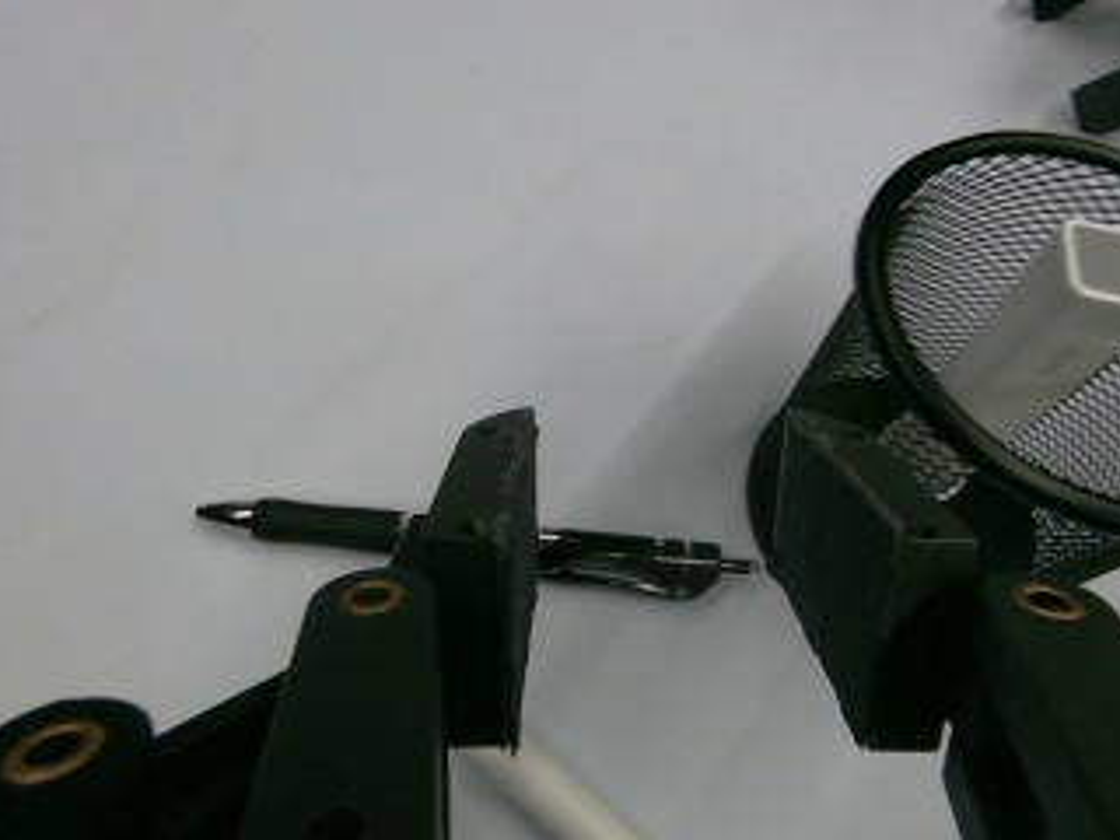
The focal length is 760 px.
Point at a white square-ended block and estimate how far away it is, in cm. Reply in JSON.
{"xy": [1083, 306], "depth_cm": 14.3}
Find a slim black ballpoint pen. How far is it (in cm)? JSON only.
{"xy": [337, 526], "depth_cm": 19.7}
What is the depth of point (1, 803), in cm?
5.0
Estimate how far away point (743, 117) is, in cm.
29.8
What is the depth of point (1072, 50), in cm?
33.4
